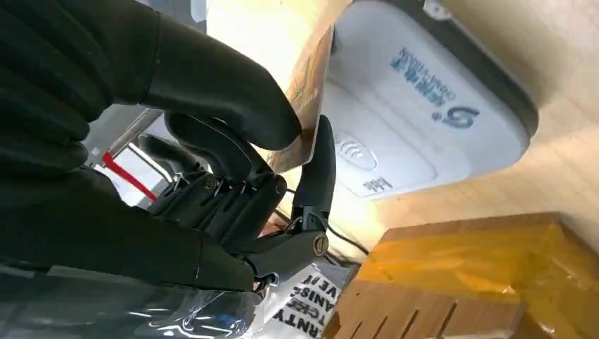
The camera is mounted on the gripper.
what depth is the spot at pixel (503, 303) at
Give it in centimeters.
Roughly 14.0 cm.
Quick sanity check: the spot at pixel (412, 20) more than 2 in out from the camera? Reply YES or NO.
YES.
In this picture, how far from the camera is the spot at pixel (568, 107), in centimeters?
Roughly 11.3 cm.
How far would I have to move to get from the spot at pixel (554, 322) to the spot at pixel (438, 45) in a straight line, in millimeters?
Roughly 140 mm.
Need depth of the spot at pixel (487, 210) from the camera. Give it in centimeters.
Roughly 18.7 cm.
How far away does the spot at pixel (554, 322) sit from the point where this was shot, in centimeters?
Roughly 14.2 cm.
